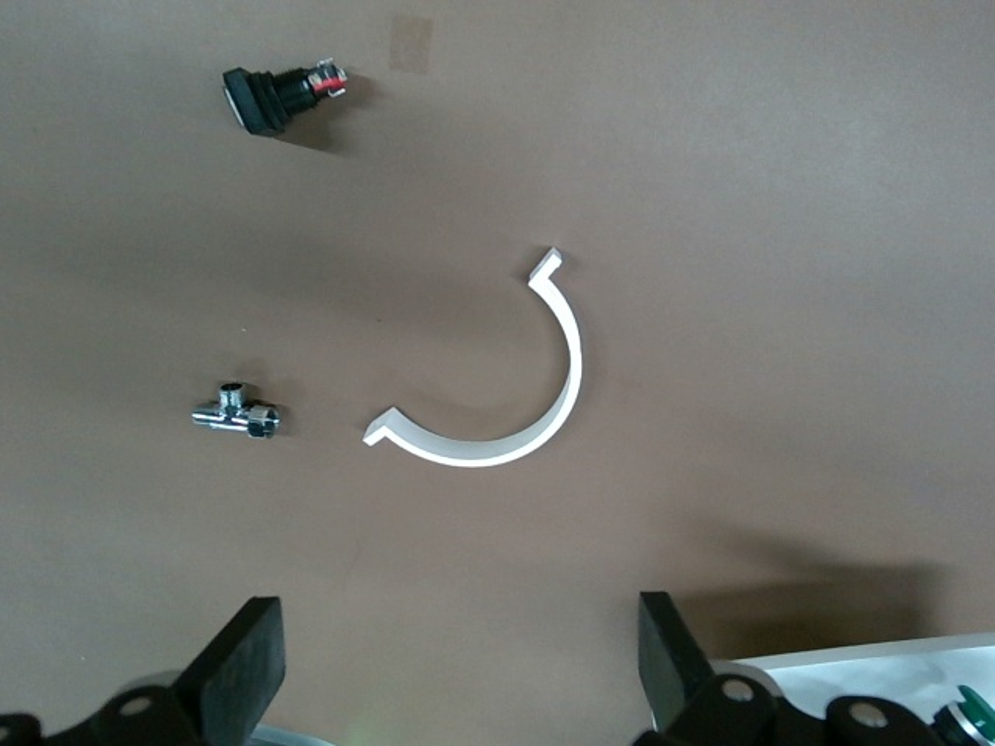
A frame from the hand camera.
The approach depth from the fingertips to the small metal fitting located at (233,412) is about 0.282 m.
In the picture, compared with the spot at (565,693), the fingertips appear higher.
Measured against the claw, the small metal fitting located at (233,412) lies left.
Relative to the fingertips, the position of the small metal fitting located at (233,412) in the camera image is higher.
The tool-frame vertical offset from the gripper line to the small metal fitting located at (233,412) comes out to 0.013 m up.
